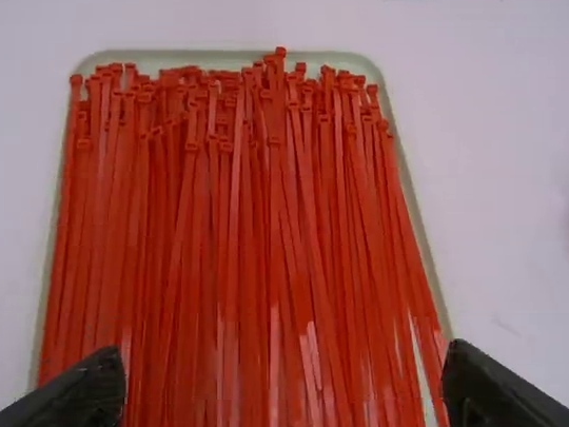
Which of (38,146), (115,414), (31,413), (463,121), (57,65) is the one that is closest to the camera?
(31,413)

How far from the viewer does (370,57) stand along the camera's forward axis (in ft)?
1.29

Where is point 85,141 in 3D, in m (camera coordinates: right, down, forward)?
(-0.145, -0.052, 0.299)

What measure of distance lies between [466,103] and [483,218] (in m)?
0.12

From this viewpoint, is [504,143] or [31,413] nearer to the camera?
[31,413]

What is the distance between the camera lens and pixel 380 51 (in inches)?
15.71

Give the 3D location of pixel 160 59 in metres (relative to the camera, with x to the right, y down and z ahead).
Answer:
(-0.106, -0.132, 0.353)

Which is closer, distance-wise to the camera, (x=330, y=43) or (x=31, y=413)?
(x=31, y=413)

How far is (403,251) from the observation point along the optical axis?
11.83 inches

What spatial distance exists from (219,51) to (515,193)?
11.03 inches

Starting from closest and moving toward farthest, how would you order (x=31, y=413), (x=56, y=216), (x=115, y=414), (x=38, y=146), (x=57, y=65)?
(x=31, y=413)
(x=115, y=414)
(x=56, y=216)
(x=38, y=146)
(x=57, y=65)

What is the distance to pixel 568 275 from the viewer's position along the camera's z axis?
1.030 feet

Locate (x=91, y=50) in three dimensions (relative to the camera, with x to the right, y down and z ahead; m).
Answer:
(-0.168, -0.142, 0.355)

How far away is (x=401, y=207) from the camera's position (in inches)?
12.46

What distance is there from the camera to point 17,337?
24.6cm

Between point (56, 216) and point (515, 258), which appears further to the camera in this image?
point (515, 258)

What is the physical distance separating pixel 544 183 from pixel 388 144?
0.14m

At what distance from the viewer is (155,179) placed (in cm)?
29.6

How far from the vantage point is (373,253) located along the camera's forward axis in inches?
11.57

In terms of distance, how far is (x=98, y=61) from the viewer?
343mm

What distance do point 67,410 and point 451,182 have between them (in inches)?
12.87

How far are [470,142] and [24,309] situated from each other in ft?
1.19

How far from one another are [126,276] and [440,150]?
0.27 metres
